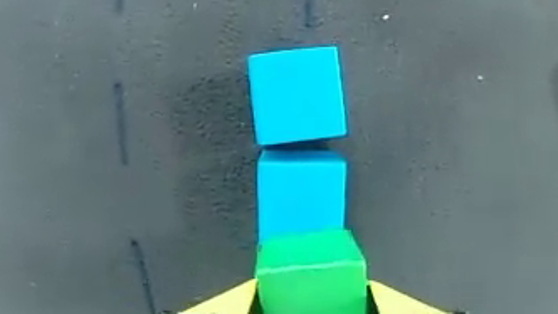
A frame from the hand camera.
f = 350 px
How much jaw opening does the resting blue cube near (294, 84) require, in centimeters? Round it. Don't use digits.
Three centimetres.
Of the green cube near (310, 274) and the resting blue cube near (294, 84), which one is farther from the camera?
The resting blue cube.
